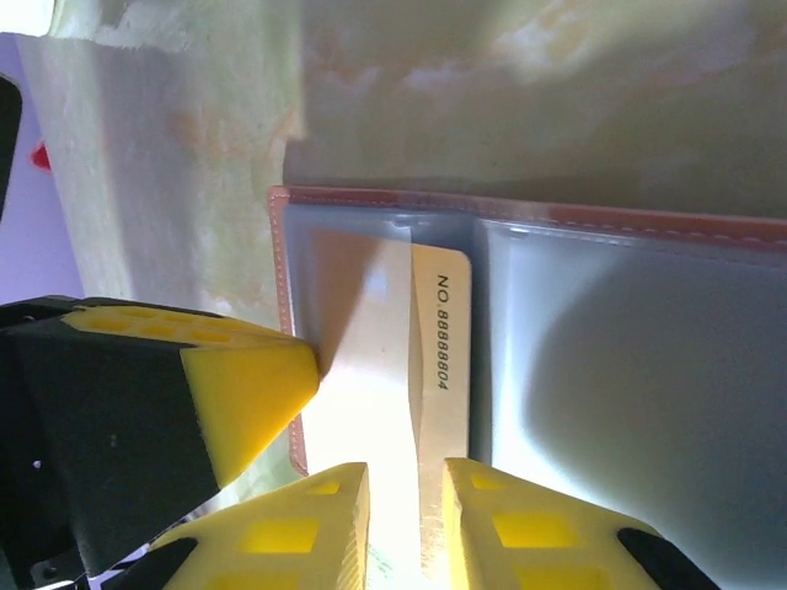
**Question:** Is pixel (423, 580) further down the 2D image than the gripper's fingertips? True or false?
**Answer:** true

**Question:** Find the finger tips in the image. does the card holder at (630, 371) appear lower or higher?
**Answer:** higher

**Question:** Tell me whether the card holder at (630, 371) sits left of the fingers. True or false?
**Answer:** false

